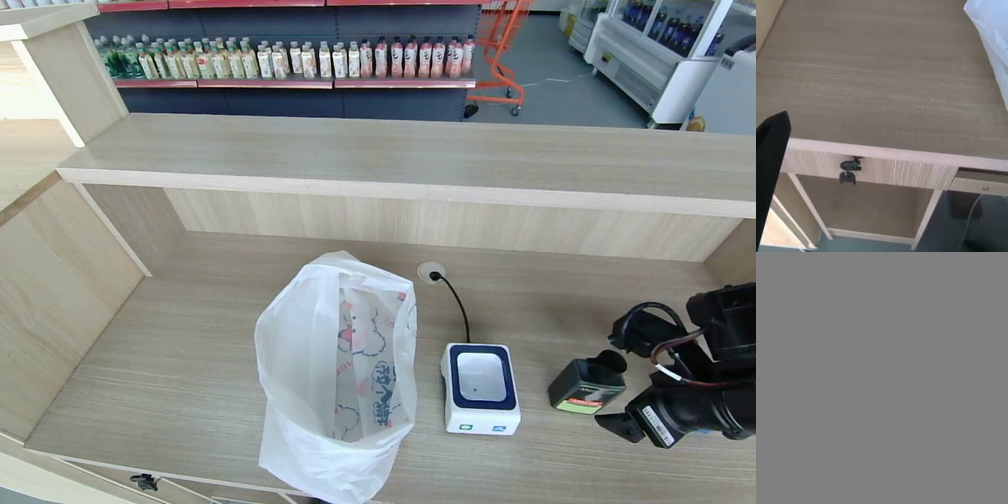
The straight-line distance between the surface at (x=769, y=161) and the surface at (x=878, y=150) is 0.24 m.
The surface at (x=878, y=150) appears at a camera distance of 0.34 m.
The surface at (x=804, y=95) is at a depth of 0.37 m.
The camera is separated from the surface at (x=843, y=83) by 0.39 m.
